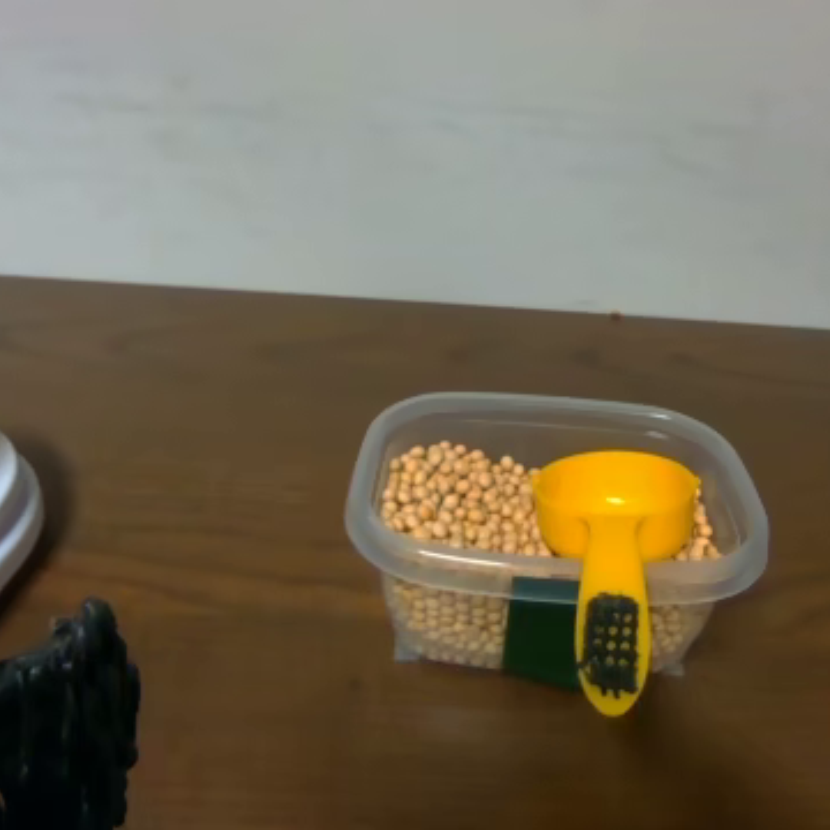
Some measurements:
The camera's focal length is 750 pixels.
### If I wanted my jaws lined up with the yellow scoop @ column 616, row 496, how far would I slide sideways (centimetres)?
Maybe 5.3 cm to the right.

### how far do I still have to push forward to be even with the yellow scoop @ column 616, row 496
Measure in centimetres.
Estimated 20.1 cm.

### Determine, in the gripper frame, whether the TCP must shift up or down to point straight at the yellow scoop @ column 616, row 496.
Move down.

